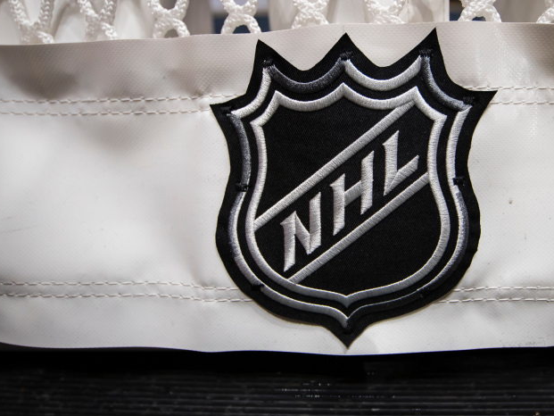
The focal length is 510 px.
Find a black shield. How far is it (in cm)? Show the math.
Location: (349, 186)
Endpoints: (309, 320), (434, 30)
Span in pixels = sqrt((434 - 309)^2 + (320 - 30)^2) = 316 px
Real span: about 11.5 cm
Distance = focal length * real span / span in pixels = 510 * 11.5 / 316 = 18.6 cm
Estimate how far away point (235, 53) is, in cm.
18.3
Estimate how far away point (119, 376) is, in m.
0.204
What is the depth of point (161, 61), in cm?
18.5
